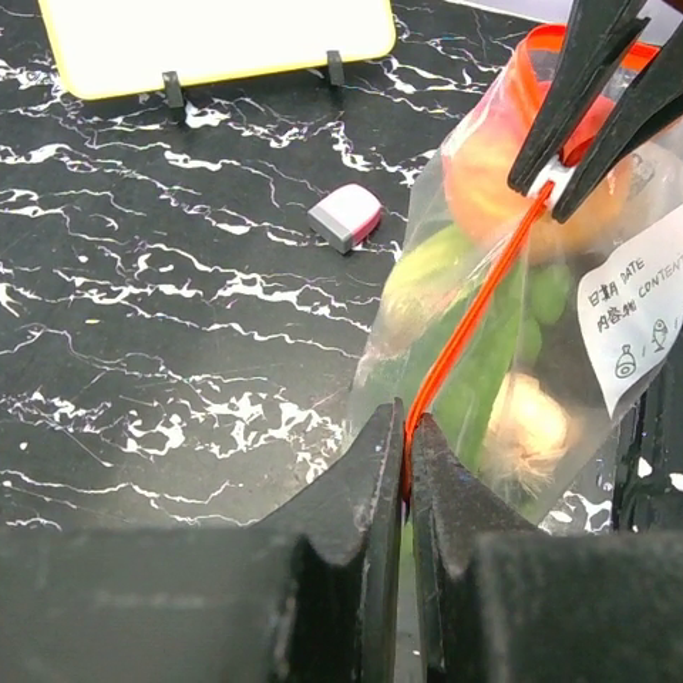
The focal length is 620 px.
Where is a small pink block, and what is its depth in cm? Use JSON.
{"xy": [345, 215], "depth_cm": 50.4}
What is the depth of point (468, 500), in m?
0.090
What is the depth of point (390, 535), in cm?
8.5
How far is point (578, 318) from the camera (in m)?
0.214
